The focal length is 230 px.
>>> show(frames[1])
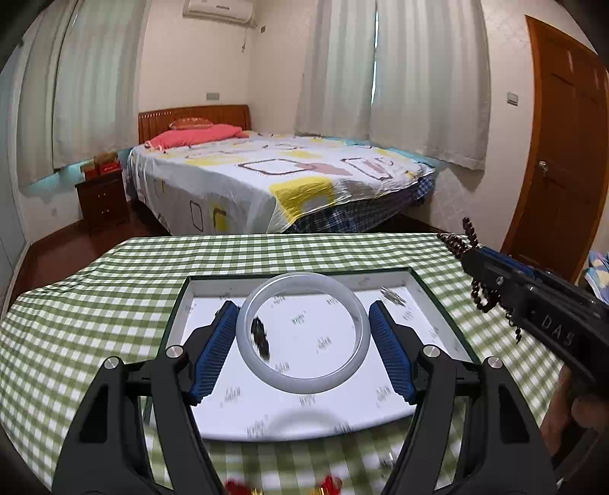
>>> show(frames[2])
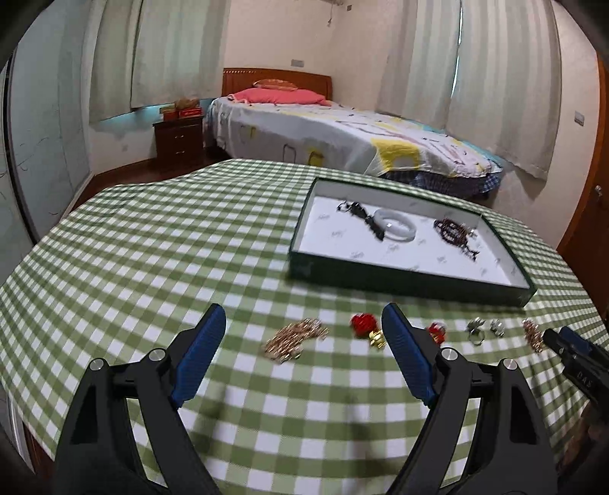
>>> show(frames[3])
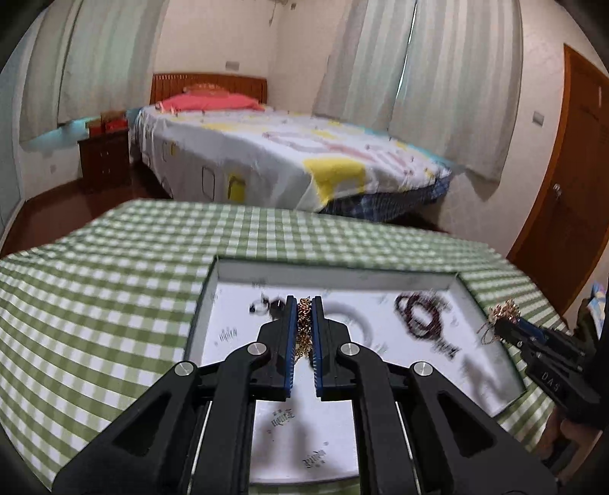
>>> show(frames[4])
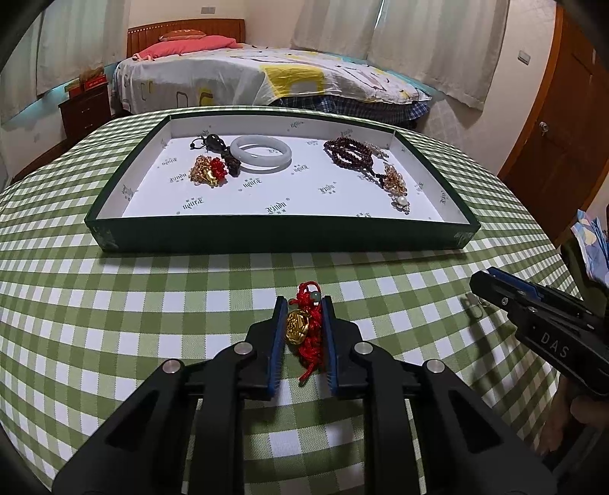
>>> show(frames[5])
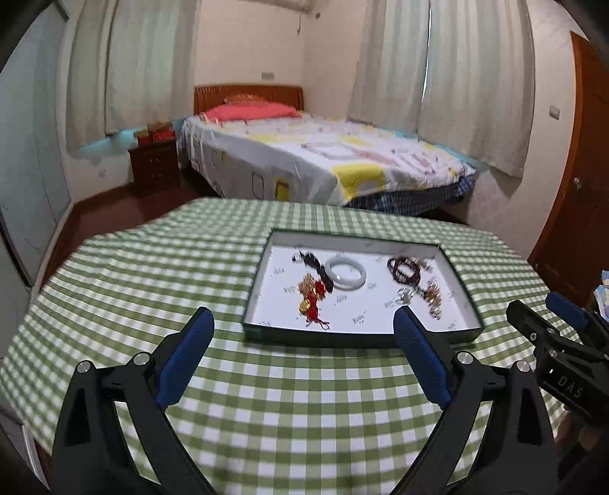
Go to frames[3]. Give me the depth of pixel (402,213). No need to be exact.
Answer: That's 41 inches.
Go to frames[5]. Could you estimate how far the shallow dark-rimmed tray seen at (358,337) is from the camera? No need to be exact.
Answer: That's 10 inches.
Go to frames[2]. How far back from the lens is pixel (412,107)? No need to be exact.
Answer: The camera is 64 inches from pixel (412,107).
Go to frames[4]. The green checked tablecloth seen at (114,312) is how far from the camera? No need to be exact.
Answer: The depth is 4 inches.
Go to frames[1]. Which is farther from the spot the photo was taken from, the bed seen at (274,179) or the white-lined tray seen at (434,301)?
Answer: That would be the bed.
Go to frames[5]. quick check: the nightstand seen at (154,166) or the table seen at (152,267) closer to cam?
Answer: The nearer one is the table.
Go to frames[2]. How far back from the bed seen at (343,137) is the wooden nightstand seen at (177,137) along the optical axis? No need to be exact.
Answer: Just about 41 inches.
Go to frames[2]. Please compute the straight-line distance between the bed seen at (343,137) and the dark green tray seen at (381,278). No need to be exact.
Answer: About 22 inches, straight-line.
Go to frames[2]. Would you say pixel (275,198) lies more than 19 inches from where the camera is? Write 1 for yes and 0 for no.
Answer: 0
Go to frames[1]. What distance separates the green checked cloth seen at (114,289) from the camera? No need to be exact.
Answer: Looks like 11 inches.
